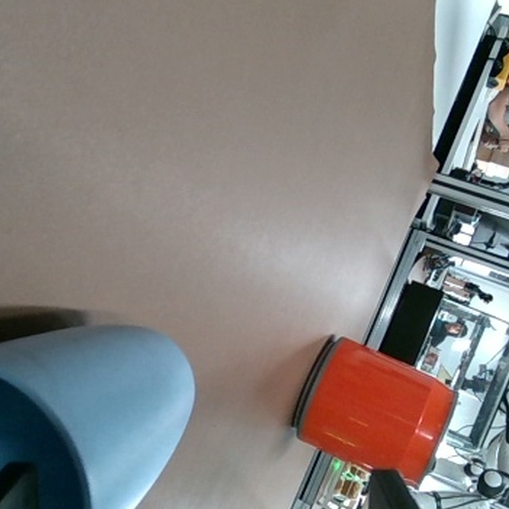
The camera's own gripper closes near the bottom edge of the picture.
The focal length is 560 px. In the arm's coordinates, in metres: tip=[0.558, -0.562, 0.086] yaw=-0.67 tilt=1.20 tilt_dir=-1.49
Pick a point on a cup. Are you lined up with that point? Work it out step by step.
Cup: at (83, 403)
Going straight down, the gripper lands at: (124, 454)
Offset right in the image: about 0.001 m
Offset up in the image: about 0.018 m
Image right, in the arm's axes = (cos(yaw), sin(yaw)) = (cos(-0.67), sin(-0.67)) = (0.784, -0.621)
Image up, in the arm's axes = (-sin(yaw), cos(yaw)) = (0.621, 0.784)
Move = offset right * image right + offset up * image up = 0.001 * (0.784, -0.621) + 0.018 * (0.621, 0.784) = (0.012, 0.013) m
Target = tip + move = (0.558, -0.562) + (0.012, 0.013) = (0.570, -0.549) m
Distance to move = sqrt(0.012^2 + 0.013^2) = 0.018 m
Lined up (within 0.02 m)? 0.018 < 0.02, so yes
